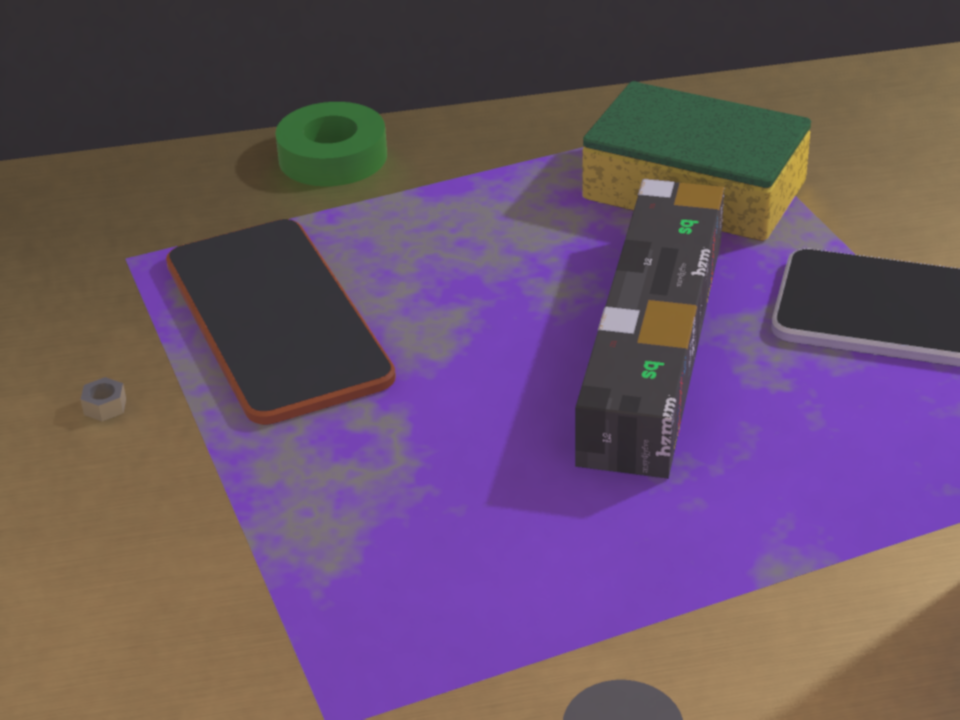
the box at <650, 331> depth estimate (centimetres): 84
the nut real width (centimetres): 2
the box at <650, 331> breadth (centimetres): 5
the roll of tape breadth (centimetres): 6
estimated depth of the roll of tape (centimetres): 101
